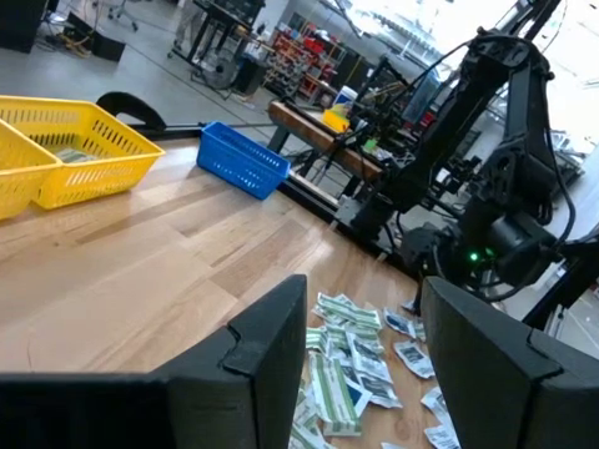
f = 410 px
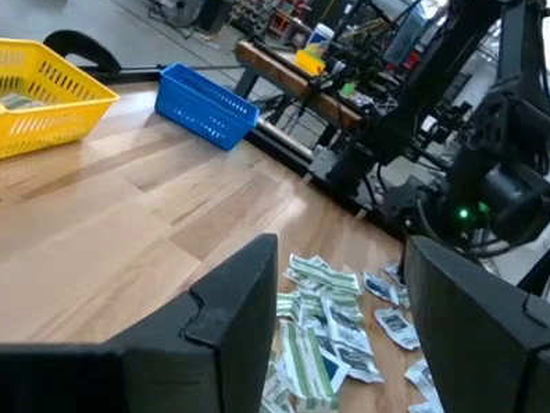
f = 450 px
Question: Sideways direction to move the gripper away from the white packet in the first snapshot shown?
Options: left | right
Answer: left

